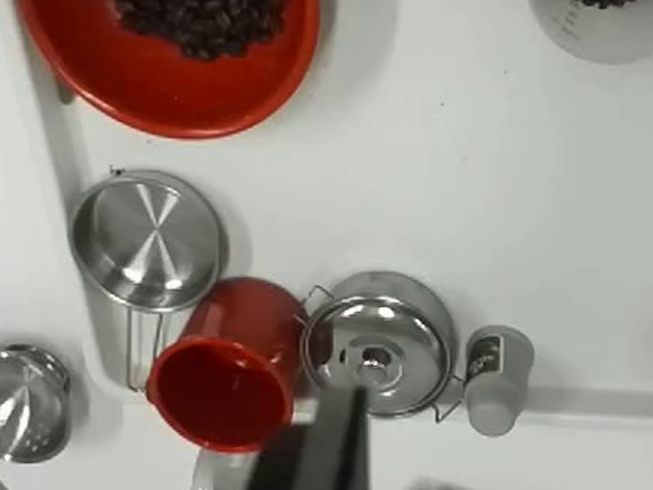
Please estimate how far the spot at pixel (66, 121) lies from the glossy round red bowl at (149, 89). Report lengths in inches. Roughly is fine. 3 in.
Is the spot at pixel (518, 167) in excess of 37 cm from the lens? Yes.
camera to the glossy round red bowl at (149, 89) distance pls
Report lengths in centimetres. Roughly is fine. 69 cm.
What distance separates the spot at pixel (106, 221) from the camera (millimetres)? 754 mm.
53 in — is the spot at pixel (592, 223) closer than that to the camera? Yes.
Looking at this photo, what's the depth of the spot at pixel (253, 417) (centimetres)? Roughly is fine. 73 cm.
